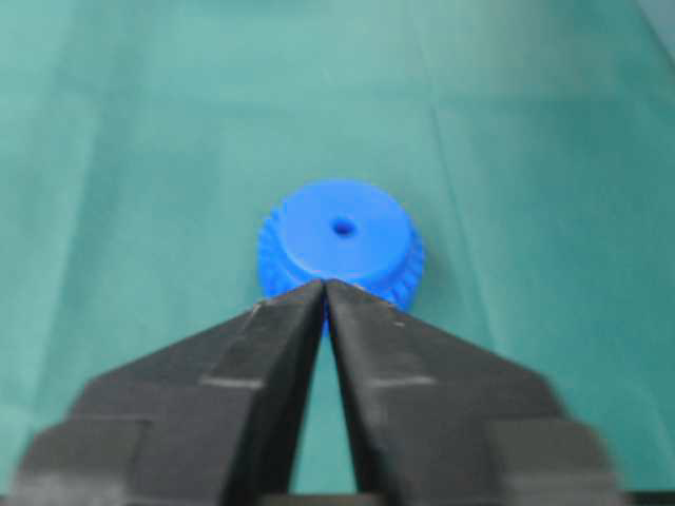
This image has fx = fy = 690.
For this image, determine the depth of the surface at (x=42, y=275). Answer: 36.5 cm
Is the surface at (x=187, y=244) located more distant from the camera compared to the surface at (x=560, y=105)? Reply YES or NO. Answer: NO
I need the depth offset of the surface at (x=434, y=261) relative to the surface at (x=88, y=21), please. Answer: -13.8 cm
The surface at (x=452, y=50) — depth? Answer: 51.0 cm
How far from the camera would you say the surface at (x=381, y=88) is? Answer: 47.8 cm
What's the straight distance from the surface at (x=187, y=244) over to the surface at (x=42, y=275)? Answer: 7.7 cm
